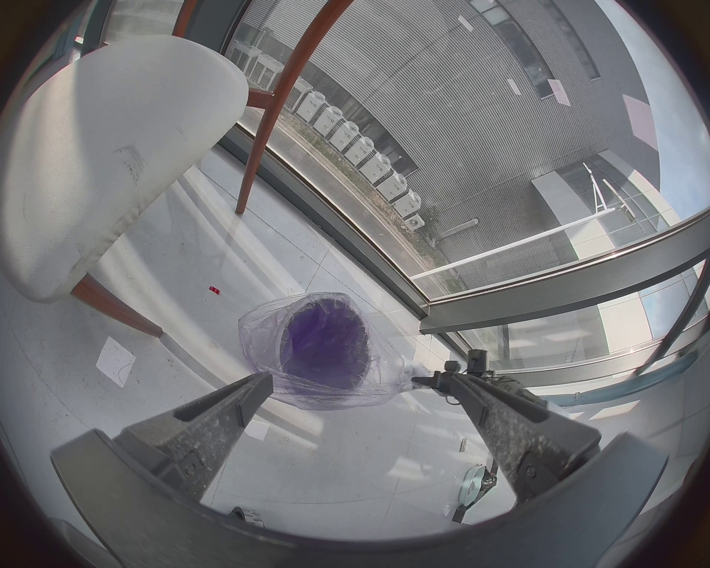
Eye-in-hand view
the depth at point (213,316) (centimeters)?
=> 41.2 centimeters
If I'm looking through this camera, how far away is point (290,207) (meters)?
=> 0.635 meters
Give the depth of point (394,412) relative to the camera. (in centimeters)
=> 73.7 centimeters
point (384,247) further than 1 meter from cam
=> No
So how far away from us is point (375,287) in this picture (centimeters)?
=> 83.6 centimeters
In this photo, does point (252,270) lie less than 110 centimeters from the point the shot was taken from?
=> Yes
